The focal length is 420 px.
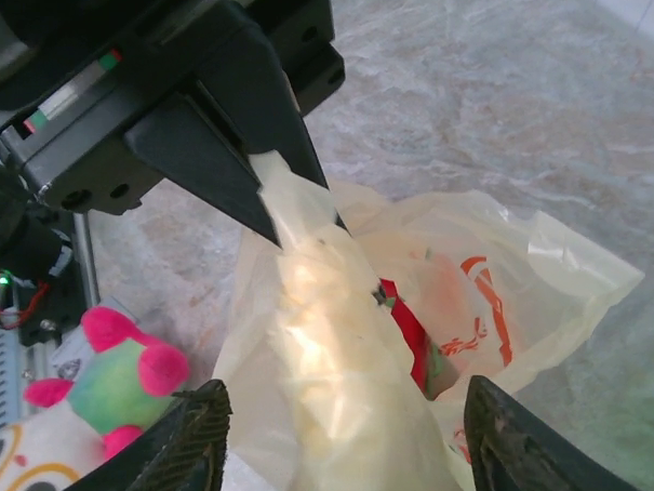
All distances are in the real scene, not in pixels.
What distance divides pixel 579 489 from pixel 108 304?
48.2cm

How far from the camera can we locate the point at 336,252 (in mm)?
105

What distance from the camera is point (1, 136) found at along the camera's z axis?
111mm

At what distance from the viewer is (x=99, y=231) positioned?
1.676 feet

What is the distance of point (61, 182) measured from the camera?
10.9cm

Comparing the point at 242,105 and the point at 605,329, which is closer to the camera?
the point at 242,105

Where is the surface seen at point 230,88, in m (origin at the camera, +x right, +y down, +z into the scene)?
(-0.025, -0.041, 0.111)

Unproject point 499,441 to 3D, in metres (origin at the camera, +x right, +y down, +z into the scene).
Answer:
(0.030, 0.034, 0.073)

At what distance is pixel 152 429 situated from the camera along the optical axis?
70mm

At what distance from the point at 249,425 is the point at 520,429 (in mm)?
324

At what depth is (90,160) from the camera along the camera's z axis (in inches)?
4.31

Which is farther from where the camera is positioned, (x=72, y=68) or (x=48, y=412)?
(x=48, y=412)

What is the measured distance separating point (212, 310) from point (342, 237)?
0.351m

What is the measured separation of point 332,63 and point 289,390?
4.71 inches

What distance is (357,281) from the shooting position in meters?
0.104

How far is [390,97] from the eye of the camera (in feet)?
1.755

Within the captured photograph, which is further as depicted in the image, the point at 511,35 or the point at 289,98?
the point at 511,35

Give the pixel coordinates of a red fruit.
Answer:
[412,337]
